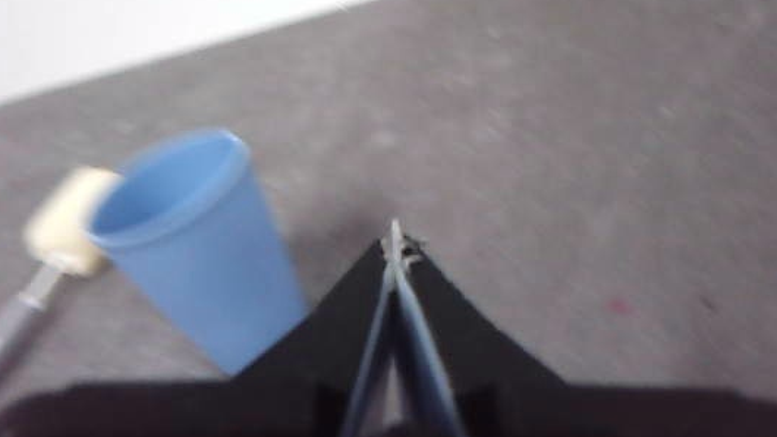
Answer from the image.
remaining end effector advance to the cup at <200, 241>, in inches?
5.6 inches.

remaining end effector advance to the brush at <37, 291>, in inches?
10.7 inches.

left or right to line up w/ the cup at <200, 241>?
Left.

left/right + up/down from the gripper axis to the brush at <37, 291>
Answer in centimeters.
24.5 centimeters left, 19.8 centimeters down.

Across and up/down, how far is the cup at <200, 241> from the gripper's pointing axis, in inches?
3.4 inches left, 3.2 inches down.

